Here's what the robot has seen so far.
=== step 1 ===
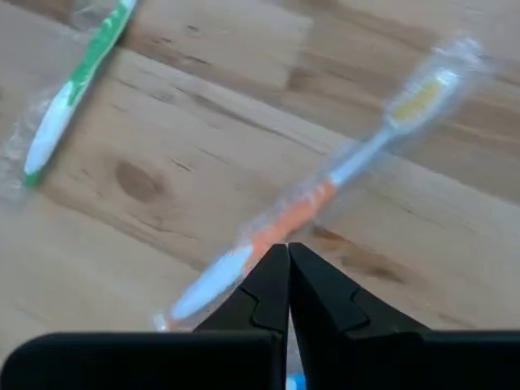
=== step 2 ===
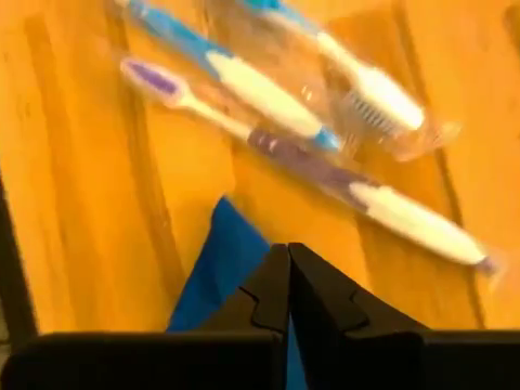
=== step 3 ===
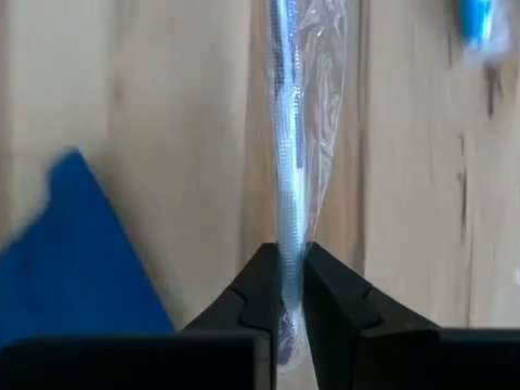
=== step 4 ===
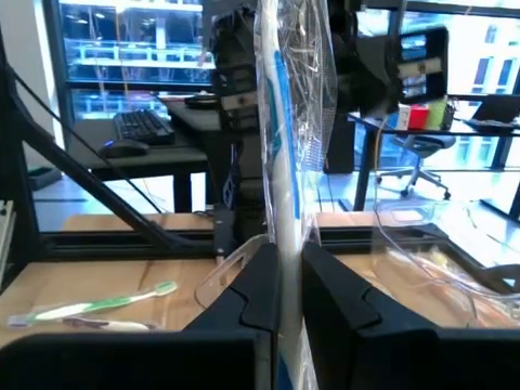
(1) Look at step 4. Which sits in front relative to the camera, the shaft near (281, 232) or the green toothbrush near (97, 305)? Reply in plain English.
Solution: Depth-wise, of the shaft near (281, 232) and the green toothbrush near (97, 305), the nearer is the shaft.
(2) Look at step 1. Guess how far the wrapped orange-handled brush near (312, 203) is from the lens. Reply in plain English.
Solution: By my estimate, the wrapped orange-handled brush near (312, 203) is 16.1 cm from the camera.
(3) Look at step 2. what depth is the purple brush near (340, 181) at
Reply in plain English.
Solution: The distance from the camera to the purple brush near (340, 181) is 15.0 cm.
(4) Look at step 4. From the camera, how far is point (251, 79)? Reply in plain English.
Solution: The camera depth at point (251, 79) is 28.0 cm.
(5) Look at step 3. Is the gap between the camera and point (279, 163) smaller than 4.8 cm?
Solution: No
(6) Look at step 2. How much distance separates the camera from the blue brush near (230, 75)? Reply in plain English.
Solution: The range from the camera to the blue brush near (230, 75) is 15.3 cm.
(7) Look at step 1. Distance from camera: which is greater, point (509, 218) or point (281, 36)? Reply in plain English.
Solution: Looking at point (509, 218) and point (281, 36), the one further back is point (281, 36).
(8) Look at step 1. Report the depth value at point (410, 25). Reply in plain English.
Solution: The image puts point (410, 25) at a depth of 14.3 cm.
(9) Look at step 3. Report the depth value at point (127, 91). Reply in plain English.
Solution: The z-distance from the camera to point (127, 91) is 11.8 cm.
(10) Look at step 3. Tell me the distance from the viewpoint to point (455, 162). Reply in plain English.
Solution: The z-distance from the camera to point (455, 162) is 11.0 cm.
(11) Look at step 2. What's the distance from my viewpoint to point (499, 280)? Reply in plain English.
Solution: The range from the camera to point (499, 280) is 14.2 cm.
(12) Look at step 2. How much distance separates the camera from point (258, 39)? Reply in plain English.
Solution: The camera is separated from point (258, 39) by 15.8 cm.
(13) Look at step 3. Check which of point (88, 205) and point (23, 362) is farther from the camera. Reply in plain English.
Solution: Of the pair point (88, 205) and point (23, 362), the one farther out is point (88, 205).
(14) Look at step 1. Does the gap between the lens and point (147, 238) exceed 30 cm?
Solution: No
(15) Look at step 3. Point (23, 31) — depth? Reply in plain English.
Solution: Along the camera's viewing axis, point (23, 31) is 12.0 cm out.
